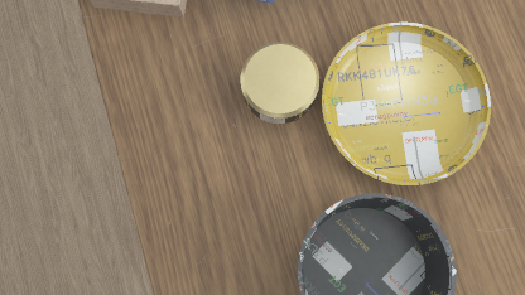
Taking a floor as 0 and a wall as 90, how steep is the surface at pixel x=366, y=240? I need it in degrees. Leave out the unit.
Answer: 0
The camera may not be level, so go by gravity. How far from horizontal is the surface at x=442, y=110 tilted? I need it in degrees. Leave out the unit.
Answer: 0
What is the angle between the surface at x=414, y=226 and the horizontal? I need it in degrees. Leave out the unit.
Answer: 85
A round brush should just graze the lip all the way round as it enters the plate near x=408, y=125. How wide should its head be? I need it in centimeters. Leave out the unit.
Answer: 18
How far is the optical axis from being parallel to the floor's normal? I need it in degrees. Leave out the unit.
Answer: 10
